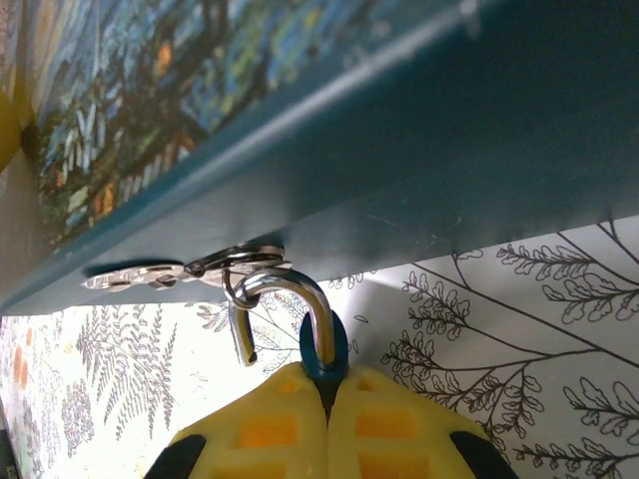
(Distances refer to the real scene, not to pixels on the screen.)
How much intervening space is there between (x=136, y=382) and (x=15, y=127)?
6.39 inches

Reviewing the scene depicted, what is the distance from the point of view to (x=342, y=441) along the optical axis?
0.201 feet

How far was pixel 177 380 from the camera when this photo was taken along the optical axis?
0.585 ft

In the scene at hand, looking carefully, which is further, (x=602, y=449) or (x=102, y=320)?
(x=102, y=320)

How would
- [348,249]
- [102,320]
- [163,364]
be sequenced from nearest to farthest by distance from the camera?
[348,249], [163,364], [102,320]

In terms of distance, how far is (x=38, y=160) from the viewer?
80 mm

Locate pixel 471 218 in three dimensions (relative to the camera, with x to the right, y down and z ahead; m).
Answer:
(0.026, -0.004, 0.067)

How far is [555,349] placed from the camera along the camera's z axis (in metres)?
0.076

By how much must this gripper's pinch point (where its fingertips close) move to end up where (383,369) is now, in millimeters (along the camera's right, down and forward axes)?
(15, -1, 10)

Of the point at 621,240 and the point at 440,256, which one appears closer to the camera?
the point at 621,240

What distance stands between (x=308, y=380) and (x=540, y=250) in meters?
0.056

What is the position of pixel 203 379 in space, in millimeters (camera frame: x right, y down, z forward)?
(-50, 59, 163)

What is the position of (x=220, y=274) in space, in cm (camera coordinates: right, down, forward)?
(-2.1, 0.7, 8.1)

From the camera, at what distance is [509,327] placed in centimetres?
8.3

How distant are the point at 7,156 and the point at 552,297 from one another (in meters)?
0.121

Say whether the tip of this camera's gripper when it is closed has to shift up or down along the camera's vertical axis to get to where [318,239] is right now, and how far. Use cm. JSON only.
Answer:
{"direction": "up", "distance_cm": 3.5}

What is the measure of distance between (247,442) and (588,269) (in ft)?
0.235

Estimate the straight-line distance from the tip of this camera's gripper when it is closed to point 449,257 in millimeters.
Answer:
43

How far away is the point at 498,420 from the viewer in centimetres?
8.2

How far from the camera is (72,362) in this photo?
0.291 meters

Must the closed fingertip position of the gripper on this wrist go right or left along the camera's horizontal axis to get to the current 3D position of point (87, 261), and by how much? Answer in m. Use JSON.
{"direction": "left", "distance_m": 0.041}

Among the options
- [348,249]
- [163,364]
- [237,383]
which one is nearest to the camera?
[348,249]

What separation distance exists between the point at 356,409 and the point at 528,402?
0.037m

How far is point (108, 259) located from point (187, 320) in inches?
4.70

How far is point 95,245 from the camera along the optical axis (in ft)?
0.198

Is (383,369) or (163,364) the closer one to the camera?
(383,369)

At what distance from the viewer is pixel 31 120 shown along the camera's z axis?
8.7 centimetres
